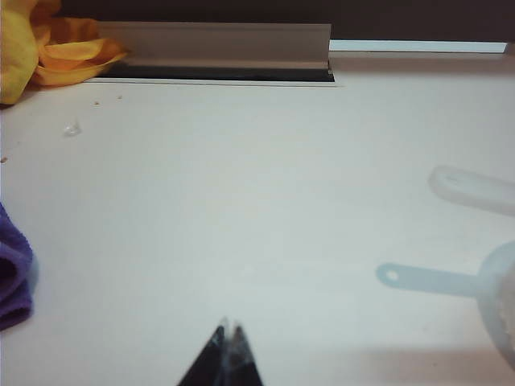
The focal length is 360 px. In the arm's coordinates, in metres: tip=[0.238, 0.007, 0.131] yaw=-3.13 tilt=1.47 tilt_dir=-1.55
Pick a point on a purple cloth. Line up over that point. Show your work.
Purple cloth: pixel (12, 274)
Where the gripper would land: below the image
Gap right in the image ≈ -0.154 m
Gap up in the image ≈ 0.104 m
Image right, in the arm's axes = (cos(yaw), sin(yaw)) = (cos(-3.13), sin(-3.13)) = (-1.000, -0.012)
Image up, in the arm's axes = (-sin(yaw), cos(yaw)) = (0.012, -1.000)
Move = gap right · image right + gap up · image up = -0.154 · (-1.000, -0.012) + 0.104 · (0.012, -1.000) = (0.155, -0.102) m
Target = tip + move = (0.238, 0.007) + (0.155, -0.102) = (0.393, -0.095) m
Length of the move = √(0.155² + (-0.102)²) = 0.186 m
Lined up before the move (within 0.02 m)? 0.186 ≥ 0.02, so no
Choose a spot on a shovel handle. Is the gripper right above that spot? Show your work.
Shovel handle: pixel (471, 189)
Where the gripper would land: below the image
Gap right in the image ≈ 0.190 m
Gap up in the image ≈ 0.220 m
Image right, in the arm's axes = (cos(yaw), sin(yaw)) = (cos(-3.13), sin(-3.13)) = (-1.000, -0.012)
Image up, in the arm's axes = (-sin(yaw), cos(yaw)) = (0.012, -1.000)
Move = gap right · image right + gap up · image up = 0.190 · (-1.000, -0.012) + 0.220 · (0.012, -1.000) = (-0.187, -0.222) m
Target = tip + move = (0.238, 0.007) + (-0.187, -0.222) = (0.051, -0.215) m
Length of the move = √((-0.187)² + (-0.222)²) = 0.290 m
Lined up (within 0.02 m)? 0.290 ≥ 0.02, so no
